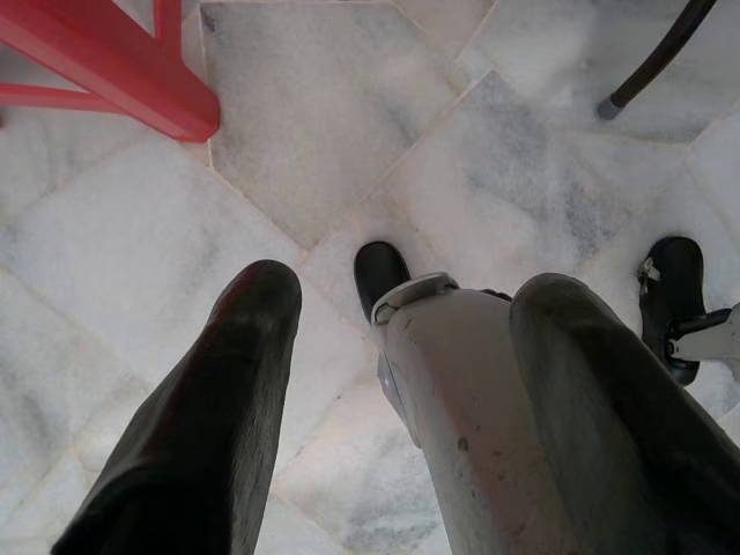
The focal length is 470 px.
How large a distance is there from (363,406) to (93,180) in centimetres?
46.2

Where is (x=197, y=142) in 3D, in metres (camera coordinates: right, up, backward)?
(-0.223, 0.171, -0.604)

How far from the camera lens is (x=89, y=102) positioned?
0.48 meters

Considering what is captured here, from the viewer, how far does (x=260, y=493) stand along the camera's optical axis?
0.08 m

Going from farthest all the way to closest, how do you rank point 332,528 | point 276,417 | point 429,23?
point 332,528 → point 429,23 → point 276,417

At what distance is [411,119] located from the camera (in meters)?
0.60

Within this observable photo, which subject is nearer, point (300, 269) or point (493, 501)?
point (493, 501)

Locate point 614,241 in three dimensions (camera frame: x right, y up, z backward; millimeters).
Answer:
(317, 46, -612)

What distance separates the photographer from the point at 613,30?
587 millimetres

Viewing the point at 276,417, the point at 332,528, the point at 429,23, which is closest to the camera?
the point at 276,417

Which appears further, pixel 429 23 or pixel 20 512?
pixel 20 512

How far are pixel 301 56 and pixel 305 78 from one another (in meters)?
0.03

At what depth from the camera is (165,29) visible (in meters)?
0.48

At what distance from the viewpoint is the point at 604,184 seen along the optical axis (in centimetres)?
60.6

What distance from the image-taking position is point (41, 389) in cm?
64.3

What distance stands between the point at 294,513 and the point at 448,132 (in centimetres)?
55.7

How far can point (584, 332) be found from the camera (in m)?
0.08

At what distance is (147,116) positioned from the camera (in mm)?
501

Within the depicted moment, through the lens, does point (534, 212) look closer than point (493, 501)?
No

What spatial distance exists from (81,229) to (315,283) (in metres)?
0.32

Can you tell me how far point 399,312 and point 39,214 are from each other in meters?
0.58

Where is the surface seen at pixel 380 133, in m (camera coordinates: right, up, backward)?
(0.012, 0.182, -0.604)

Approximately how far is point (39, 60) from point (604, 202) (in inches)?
24.10
